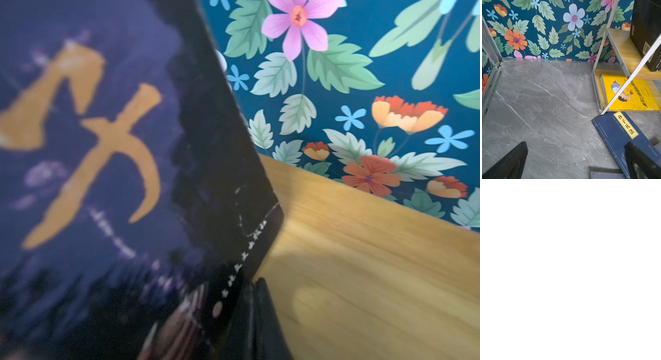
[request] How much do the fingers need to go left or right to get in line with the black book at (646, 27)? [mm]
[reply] Close to 154 millimeters right.
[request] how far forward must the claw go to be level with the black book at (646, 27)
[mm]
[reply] Roughly 195 millimeters ahead of the tips.
